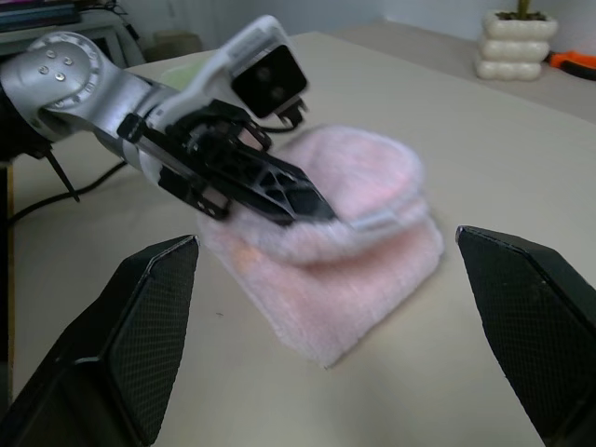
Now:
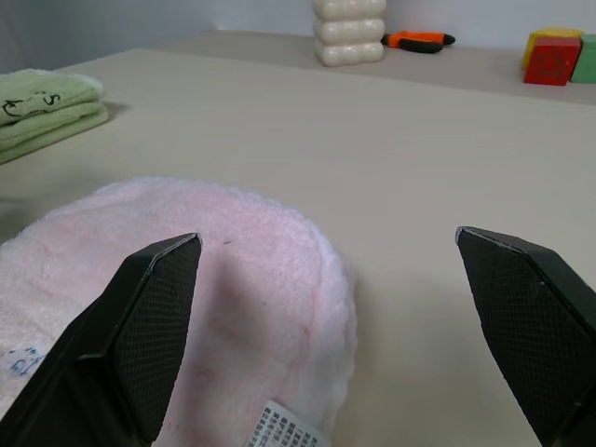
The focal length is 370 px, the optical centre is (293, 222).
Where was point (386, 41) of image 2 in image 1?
[548, 60]
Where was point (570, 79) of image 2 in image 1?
out of view
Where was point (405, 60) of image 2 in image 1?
[561, 83]
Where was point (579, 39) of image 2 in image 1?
out of view
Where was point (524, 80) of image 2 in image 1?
out of view
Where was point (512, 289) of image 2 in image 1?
on the gripper
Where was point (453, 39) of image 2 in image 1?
out of view
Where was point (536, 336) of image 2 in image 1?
on the gripper
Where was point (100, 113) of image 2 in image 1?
hidden
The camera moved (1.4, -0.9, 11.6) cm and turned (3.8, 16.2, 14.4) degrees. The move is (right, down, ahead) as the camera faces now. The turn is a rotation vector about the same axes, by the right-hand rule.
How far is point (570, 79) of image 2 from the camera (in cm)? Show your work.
Match in image 1: out of view, so can't triangulate
Depth by eye ≈ 38.4 cm
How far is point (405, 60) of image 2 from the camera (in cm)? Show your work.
Match in image 1: (561, 83)
Lens distortion: small
Corrected for the turn = (561, 83) rotated by (-3.8, -16.2, -14.4) degrees = (391, 85)
Shift in y = 85 - 60 = 25 px
Pixels from centre = 85 - 222 = -137 px
Depth = (focal length · move down - pixels from centre · move ahead) / shift = (370 · (-0.9) - (-137) · 11.6) / 25 = (-333 - (-1589.2)) / 25 = 1256.2 / 25 = 50.2 cm
